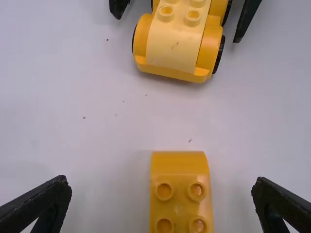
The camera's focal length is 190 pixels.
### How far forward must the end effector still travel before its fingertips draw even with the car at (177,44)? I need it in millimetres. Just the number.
53

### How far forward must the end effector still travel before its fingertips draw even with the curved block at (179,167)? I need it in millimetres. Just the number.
10

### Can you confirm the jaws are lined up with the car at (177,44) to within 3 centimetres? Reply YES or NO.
NO

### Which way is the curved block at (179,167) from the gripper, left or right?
right

